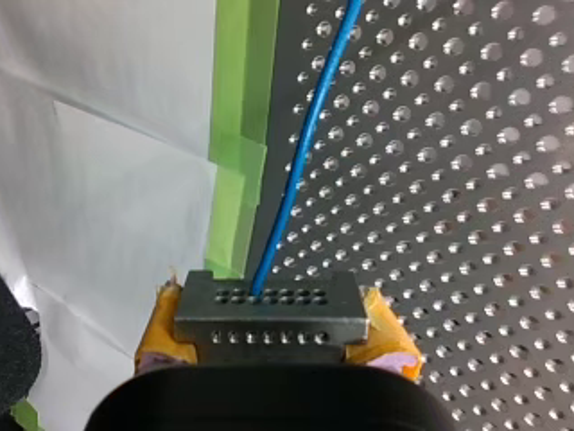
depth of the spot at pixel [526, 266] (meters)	0.311
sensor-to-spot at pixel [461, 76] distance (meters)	0.303
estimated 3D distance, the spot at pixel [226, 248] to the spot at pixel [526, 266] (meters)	0.217
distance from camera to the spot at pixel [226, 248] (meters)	0.429
